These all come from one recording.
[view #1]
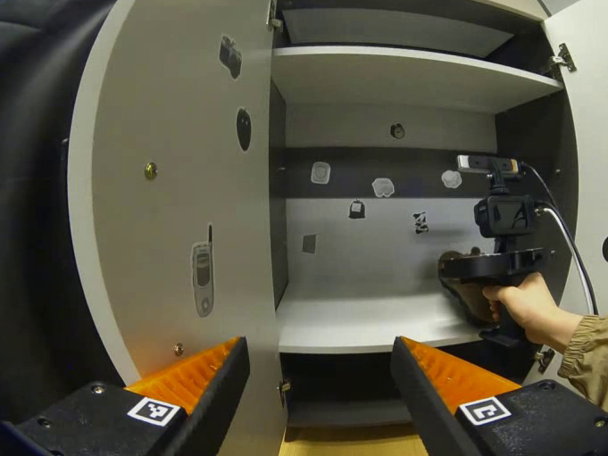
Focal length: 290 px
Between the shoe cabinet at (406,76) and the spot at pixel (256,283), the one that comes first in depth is the spot at pixel (256,283).
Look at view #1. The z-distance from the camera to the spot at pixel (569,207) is 29.9 cm.
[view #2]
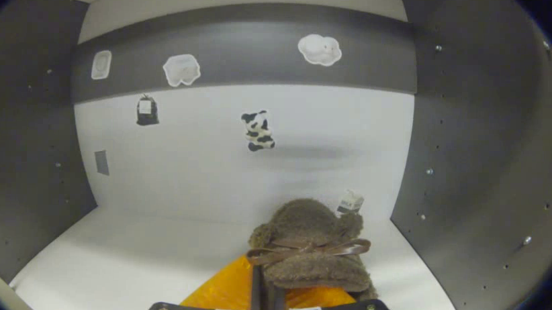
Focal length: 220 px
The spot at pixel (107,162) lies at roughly 26.2 cm from the camera.
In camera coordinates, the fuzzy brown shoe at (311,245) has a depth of 11.9 cm.
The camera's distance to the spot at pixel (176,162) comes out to 26.6 cm.
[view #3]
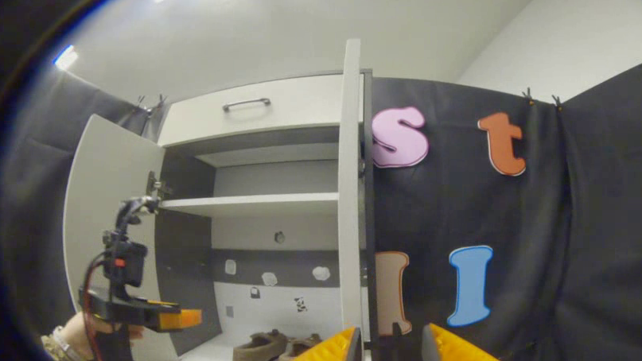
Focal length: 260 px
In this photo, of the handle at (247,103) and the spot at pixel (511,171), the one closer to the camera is the handle at (247,103).
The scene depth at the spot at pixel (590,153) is 49.6 cm.
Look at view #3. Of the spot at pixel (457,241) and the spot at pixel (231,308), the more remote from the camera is the spot at pixel (231,308).
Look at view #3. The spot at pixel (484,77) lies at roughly 148.7 cm from the camera.
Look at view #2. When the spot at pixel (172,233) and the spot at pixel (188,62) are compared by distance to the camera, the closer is the spot at pixel (188,62).
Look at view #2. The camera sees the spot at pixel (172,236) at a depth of 25.9 cm.
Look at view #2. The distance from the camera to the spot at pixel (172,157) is 26.4 cm.
